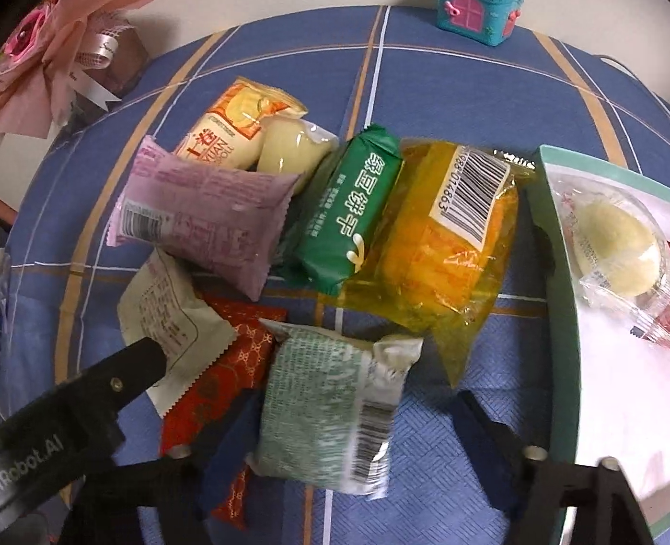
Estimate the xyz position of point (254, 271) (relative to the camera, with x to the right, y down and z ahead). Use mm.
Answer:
(-37, -1, 133)

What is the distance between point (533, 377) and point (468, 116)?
16.7 cm

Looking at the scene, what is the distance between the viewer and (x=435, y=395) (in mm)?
116

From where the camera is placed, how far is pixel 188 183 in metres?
0.118

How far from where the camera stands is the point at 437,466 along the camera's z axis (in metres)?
0.104

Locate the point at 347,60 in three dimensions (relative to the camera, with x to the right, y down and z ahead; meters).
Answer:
(0.007, -0.185, 0.207)

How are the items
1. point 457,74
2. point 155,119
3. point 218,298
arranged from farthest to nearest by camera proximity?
point 155,119 → point 457,74 → point 218,298

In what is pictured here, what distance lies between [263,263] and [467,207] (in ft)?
0.296

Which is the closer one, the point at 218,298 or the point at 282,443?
the point at 282,443

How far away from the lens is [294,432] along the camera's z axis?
0.097m

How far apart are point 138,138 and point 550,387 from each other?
37.8cm

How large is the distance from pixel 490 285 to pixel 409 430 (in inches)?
2.78

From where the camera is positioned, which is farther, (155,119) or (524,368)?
(155,119)

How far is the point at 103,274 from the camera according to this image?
17.3 centimetres

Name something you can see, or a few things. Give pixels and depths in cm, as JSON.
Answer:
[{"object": "tray", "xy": [560, 280], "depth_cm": 10.5}, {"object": "dark green pack", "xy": [349, 204], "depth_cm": 11.0}, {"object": "yellow pack", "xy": [444, 242], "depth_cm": 9.6}, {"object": "pale green pack", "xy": [329, 406], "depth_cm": 9.7}]

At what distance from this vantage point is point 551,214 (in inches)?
4.35

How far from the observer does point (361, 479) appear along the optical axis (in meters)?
0.090

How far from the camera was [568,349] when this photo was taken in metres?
0.094
